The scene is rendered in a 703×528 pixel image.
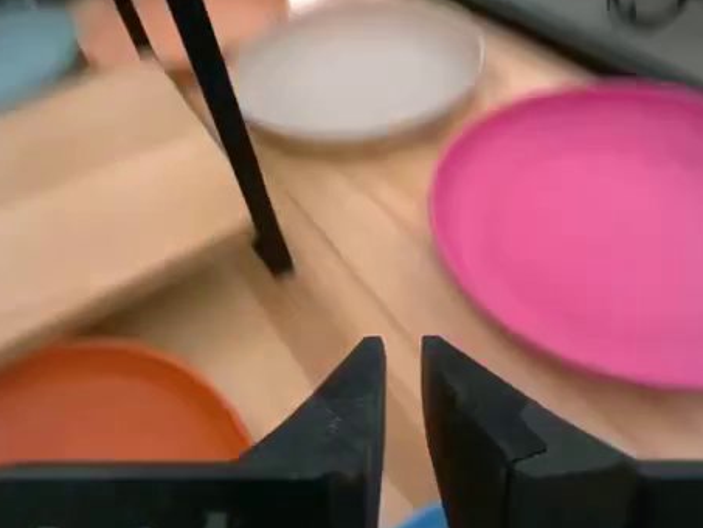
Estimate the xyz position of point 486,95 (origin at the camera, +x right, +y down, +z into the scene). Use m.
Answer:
(0.093, -0.116, 0.344)

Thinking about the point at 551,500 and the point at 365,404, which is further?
the point at 365,404

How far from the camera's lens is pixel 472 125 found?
0.302 meters

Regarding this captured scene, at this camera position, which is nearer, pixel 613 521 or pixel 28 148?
pixel 613 521

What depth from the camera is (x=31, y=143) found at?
29.6 centimetres

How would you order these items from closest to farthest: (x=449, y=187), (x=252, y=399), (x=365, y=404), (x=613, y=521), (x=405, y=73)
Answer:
(x=613, y=521)
(x=365, y=404)
(x=252, y=399)
(x=449, y=187)
(x=405, y=73)

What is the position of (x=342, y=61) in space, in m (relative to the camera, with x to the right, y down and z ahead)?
(-0.007, -0.154, 0.384)

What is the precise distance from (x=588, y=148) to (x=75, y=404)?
309mm

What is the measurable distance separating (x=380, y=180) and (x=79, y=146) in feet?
0.571

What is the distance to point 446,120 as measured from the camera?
1.073 feet

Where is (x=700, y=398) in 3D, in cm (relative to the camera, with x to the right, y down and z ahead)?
(14.5, 5.6, 20.4)

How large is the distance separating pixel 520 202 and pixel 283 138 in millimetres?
159

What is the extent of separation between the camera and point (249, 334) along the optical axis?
0.809 ft

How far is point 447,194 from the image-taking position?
0.284 meters

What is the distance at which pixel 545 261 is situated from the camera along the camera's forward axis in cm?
25.5

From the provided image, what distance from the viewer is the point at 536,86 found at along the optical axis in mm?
346

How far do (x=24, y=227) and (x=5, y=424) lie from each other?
0.307 feet

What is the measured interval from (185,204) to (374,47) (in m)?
0.223

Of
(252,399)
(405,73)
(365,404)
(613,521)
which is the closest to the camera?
(613,521)

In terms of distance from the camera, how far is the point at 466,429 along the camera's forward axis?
7.3 cm

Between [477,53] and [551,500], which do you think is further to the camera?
[477,53]

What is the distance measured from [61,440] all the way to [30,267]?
7.9 cm

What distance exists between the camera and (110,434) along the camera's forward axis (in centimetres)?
22.1
